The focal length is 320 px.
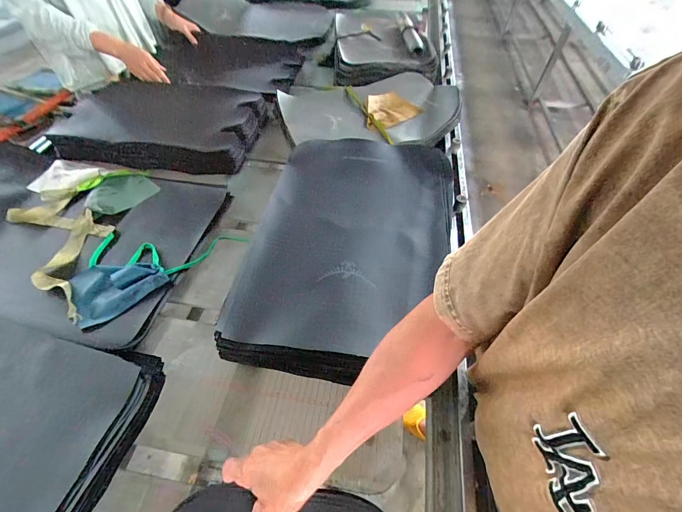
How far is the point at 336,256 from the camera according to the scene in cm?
52.5

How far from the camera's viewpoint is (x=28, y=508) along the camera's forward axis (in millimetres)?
362

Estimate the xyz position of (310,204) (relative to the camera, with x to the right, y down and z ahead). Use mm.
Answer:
(-60, -99, 625)

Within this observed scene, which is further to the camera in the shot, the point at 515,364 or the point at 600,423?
the point at 515,364

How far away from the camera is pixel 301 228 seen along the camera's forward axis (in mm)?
579

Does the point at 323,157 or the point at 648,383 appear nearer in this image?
the point at 648,383

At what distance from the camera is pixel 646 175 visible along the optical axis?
173 mm

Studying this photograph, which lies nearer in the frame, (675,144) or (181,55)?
(675,144)

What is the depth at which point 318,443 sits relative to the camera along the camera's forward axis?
344 millimetres

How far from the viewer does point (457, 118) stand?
2.649 ft

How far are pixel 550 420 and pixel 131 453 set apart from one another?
19.87 inches

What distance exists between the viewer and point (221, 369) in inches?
20.07

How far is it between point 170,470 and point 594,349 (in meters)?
0.501

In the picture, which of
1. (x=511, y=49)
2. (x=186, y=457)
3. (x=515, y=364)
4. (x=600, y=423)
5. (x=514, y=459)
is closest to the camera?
(x=600, y=423)

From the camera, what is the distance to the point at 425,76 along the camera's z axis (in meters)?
0.999

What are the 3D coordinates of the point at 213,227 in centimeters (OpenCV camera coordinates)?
(-28.7, -6.5, 72.4)

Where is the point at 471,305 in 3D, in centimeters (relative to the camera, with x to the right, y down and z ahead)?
(11.9, 4.5, 29.8)

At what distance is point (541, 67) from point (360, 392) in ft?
8.804

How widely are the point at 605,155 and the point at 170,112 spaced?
1.234 m

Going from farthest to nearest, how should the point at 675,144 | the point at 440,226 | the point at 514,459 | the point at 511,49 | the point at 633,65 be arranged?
the point at 511,49
the point at 633,65
the point at 440,226
the point at 514,459
the point at 675,144

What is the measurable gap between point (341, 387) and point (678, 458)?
38.6 centimetres

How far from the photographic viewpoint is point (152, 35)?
4.033 ft

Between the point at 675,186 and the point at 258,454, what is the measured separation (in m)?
0.430
